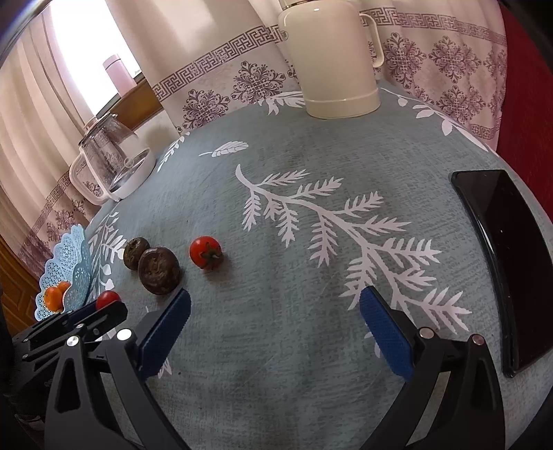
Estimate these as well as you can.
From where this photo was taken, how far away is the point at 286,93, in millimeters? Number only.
397
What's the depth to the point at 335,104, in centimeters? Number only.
25.4
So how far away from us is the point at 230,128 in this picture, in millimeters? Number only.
372
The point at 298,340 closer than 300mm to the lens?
yep
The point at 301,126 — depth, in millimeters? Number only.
279
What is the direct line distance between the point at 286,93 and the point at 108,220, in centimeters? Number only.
47.3
